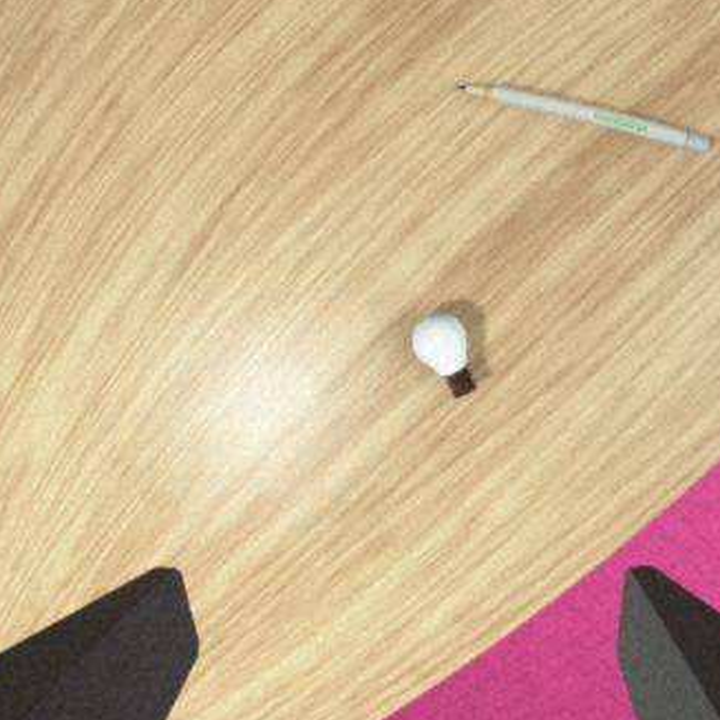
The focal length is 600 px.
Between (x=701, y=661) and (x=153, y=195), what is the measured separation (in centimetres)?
33.5

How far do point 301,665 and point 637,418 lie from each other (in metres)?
0.267

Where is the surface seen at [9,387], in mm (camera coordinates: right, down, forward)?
(-242, 16, 363)

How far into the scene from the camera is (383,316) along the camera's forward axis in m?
0.307

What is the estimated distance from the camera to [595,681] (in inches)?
46.46

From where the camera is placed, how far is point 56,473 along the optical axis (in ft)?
1.208

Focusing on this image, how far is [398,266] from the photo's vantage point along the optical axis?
30.1 cm

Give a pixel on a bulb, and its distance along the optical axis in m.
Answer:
(445, 352), 0.279 m

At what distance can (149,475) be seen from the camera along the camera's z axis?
35.3 cm

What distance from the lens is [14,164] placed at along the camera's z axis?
13.10 inches

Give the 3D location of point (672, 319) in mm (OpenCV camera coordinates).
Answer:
(161, -23, 278)

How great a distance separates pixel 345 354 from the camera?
314mm

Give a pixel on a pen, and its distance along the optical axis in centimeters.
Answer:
(590, 115), 25.9 centimeters

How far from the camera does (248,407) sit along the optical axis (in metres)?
0.331
